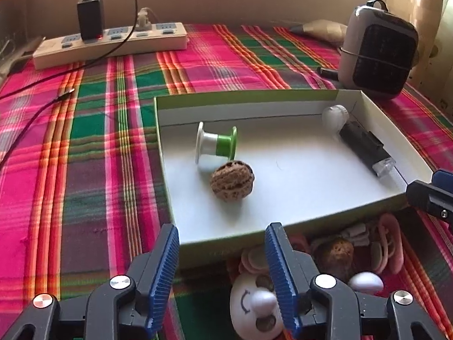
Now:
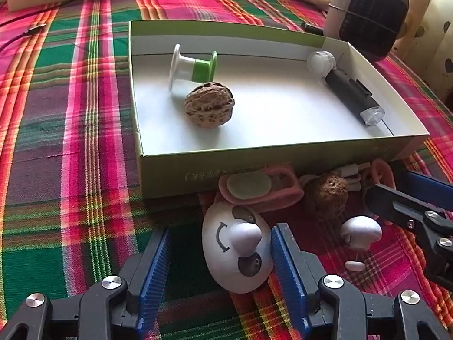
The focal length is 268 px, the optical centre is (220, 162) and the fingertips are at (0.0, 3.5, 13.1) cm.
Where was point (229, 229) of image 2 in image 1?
[251, 296]
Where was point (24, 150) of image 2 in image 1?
[72, 224]
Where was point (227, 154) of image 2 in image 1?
[248, 236]
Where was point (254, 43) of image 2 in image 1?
[271, 106]
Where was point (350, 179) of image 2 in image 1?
[359, 237]
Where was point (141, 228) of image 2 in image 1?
[179, 292]
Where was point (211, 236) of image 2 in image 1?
[236, 301]
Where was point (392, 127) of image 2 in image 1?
[403, 173]
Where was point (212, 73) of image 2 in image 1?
[233, 149]
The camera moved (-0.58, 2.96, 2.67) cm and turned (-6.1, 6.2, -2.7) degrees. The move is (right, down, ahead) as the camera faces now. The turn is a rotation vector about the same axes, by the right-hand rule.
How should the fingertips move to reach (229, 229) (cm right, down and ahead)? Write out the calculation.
In image 1: (251, 296)
Lens distortion: too large to triangulate
Depth: about 11.1 cm
Right of the camera = (x - centre x) * depth / focal length = (229 - 220) * 11.1 / 268 = 0.4 cm
Down from the camera = (y - centre y) * depth / focal length = (229 - 162) * 11.1 / 268 = 2.8 cm
From the fingertips = (right, down, depth) - fingertips = (0.4, 2.8, 11.1) - (0.0, 3.5, 13.1) = (0.4, -0.7, -2.0) cm
Between the fingers? maybe
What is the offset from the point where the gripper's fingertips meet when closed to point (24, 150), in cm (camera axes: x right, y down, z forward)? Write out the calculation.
In image 1: (72, 224)
Lens distortion: too large to triangulate
Depth: about 13.6 cm
Right of the camera: about -12.4 cm
Down from the camera: about -0.8 cm
From the fingertips = (right, down, depth) - fingertips = (-12.4, -0.8, 13.6) - (0.0, 3.5, 13.1) = (-12.4, -4.3, 0.5) cm
Between the fingers? no
